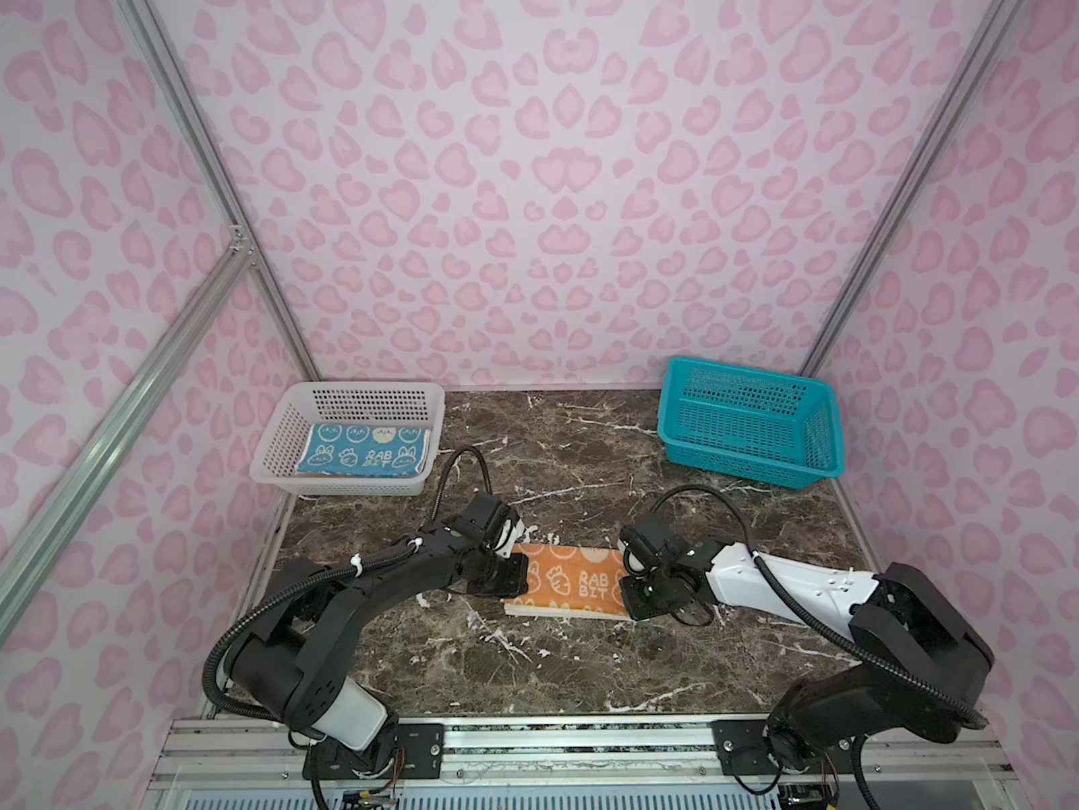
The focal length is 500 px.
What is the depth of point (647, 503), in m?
1.026
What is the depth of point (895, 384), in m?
0.965
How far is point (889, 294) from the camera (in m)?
0.973
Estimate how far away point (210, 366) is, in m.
0.887
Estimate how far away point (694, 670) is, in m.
0.824
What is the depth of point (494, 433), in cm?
114.8
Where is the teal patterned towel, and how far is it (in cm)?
(328, 448), 107.1 cm
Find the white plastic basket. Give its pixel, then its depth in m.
(367, 437), 1.087 m
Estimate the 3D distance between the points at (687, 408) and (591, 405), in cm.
22.9
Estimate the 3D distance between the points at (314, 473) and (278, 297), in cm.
36.9
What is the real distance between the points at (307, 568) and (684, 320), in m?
0.930
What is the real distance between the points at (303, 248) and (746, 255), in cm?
87.5
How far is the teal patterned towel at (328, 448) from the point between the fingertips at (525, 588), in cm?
51.9
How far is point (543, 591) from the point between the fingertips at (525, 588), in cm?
3.3
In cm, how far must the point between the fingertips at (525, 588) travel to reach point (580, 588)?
10.0
